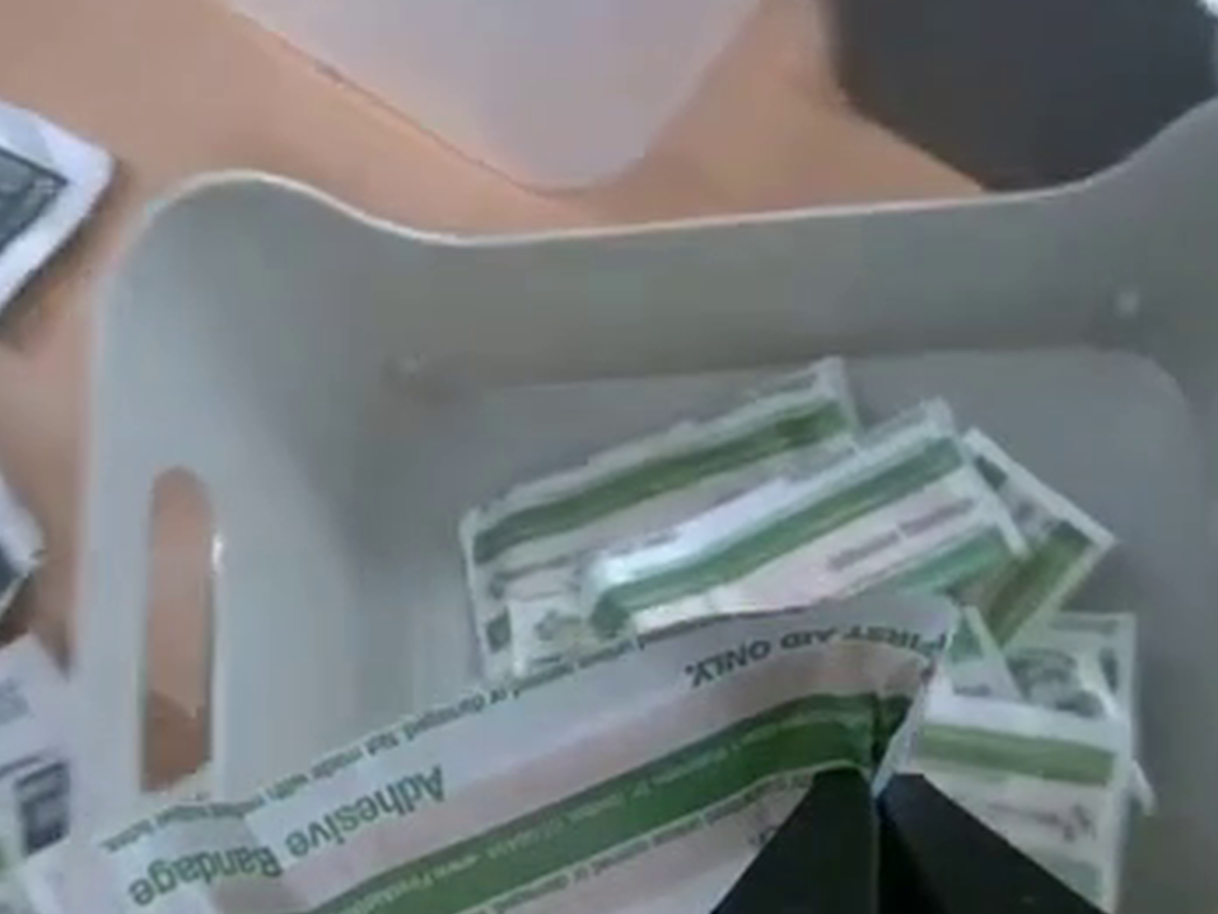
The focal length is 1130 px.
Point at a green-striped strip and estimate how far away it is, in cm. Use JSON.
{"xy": [813, 421], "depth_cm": 22.5}
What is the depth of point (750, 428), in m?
0.226
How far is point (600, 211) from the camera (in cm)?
24.9
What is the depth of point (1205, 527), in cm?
22.4
